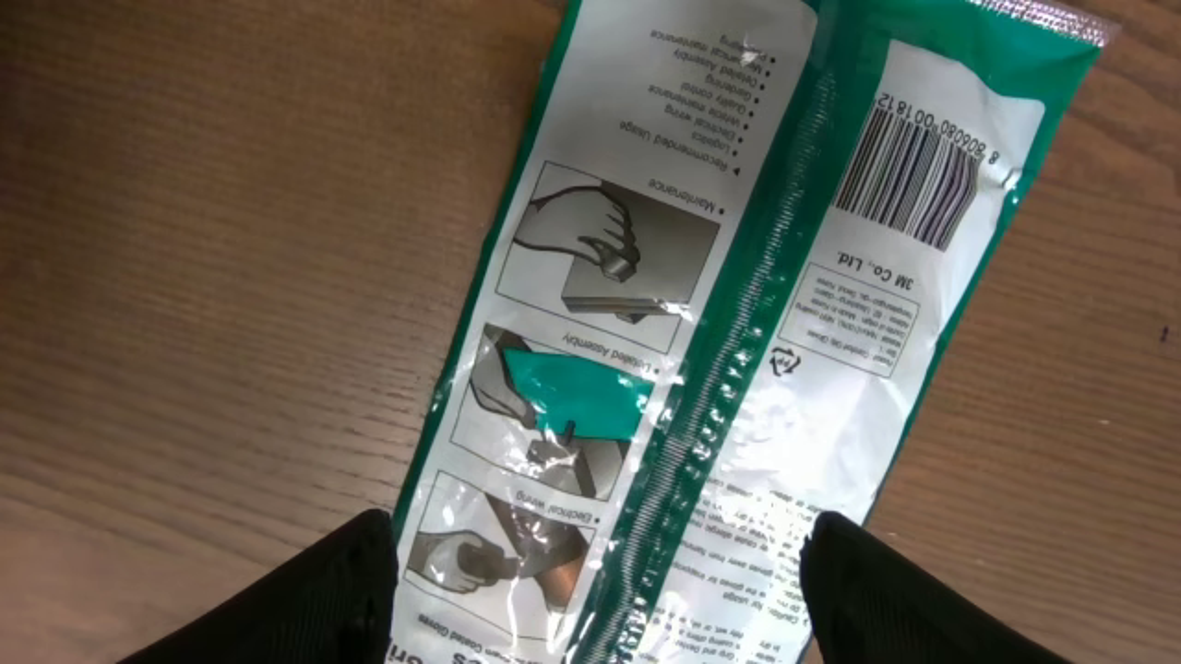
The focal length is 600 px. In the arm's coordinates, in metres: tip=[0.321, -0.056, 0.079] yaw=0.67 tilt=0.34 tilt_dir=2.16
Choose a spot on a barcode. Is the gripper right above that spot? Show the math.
Barcode: pixel (923, 176)
Spot straight below the gripper: (584, 419)
Offset right in the image: about 0.087 m
Offset up in the image: about 0.069 m
Image right, in the arm's axes = (cos(yaw), sin(yaw)) = (cos(0.67), sin(0.67)) = (0.784, 0.621)
Image up, in the arm's axes = (-sin(yaw), cos(yaw)) = (-0.621, 0.784)
Move = offset right * image right + offset up * image up = 0.087 * (0.784, 0.621) + 0.069 * (-0.621, 0.784) = (0.025, 0.108) m
Goal = tip + move = (0.321, -0.056) + (0.025, 0.108) = (0.346, 0.052) m
Distance to move = sqrt(0.025^2 + 0.108^2) = 0.111 m
Lined up (within 0.02 m)? 0.111 >= 0.02, so no
